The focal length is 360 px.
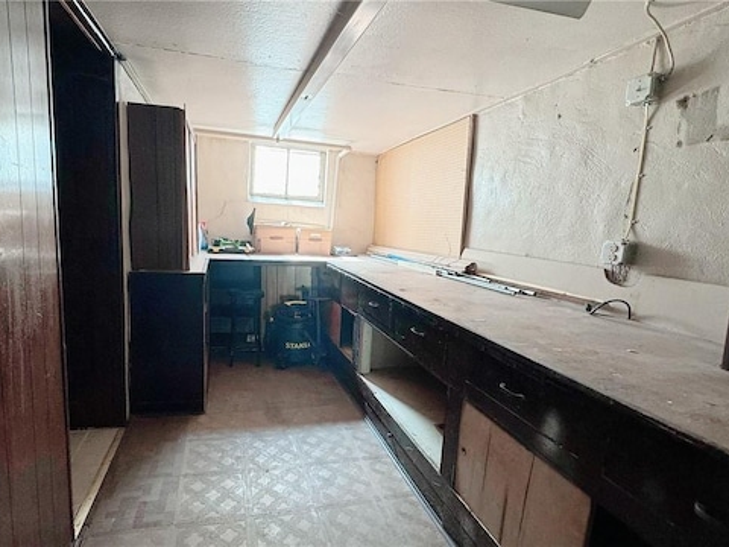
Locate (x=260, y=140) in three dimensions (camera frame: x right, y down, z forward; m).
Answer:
(-1.10, -1.38, 3.67)

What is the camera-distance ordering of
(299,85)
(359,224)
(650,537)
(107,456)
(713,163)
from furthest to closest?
(359,224)
(299,85)
(107,456)
(713,163)
(650,537)

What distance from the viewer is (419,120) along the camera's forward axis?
2872 millimetres

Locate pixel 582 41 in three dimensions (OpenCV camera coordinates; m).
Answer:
(0.90, -0.98, 1.65)

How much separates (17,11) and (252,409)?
2321 millimetres

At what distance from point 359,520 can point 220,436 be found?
989 mm

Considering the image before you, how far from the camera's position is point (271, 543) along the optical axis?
1449 mm

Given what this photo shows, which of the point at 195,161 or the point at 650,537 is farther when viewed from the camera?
the point at 195,161

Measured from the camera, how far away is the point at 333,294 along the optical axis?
3326 mm

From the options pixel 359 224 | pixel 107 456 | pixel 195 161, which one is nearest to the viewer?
pixel 107 456

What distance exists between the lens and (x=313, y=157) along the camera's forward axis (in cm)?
405

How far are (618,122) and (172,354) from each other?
270 cm

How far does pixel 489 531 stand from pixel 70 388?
228 cm

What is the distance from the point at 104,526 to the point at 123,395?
2.72ft

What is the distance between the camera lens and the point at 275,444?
212 cm

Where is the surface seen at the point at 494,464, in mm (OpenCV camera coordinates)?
(437, 661, 1318)

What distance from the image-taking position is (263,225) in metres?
3.57

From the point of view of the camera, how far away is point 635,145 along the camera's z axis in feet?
5.58

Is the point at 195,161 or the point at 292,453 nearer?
the point at 292,453

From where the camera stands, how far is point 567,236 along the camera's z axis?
78.7 inches

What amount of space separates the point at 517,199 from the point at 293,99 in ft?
5.18

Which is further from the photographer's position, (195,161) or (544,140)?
(195,161)

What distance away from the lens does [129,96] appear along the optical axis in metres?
2.10
